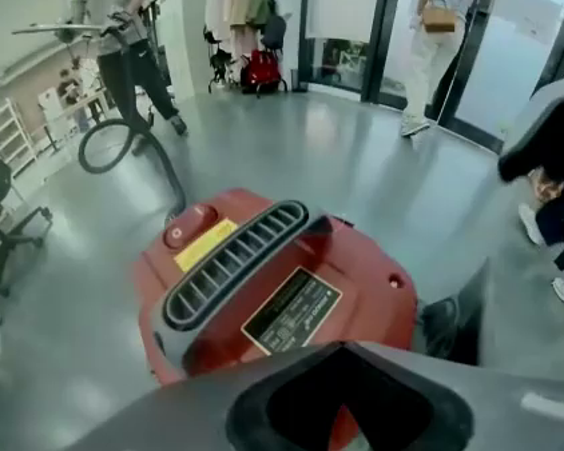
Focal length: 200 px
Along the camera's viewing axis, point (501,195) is 0.717 meters out.
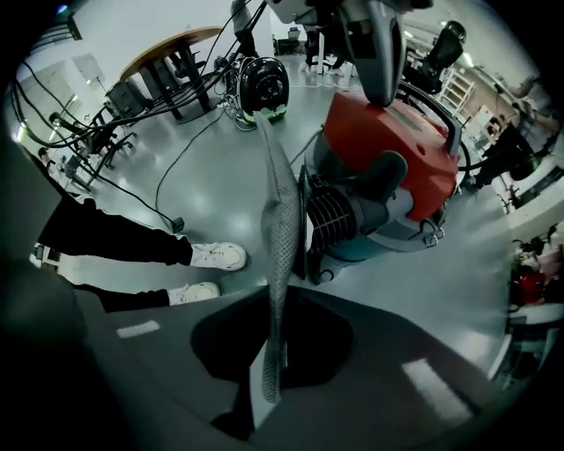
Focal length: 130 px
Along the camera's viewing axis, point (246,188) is 0.614 meters out.
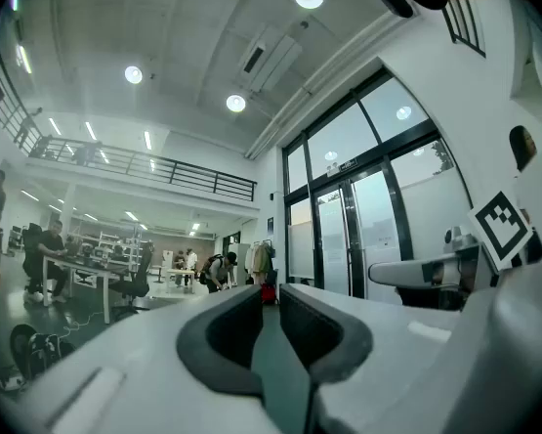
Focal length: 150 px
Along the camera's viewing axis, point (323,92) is 2.619 meters out.
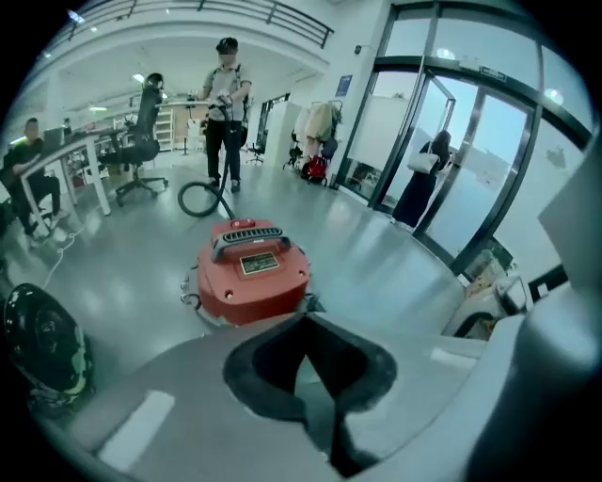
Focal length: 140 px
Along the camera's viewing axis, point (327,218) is 1.406 meters out.
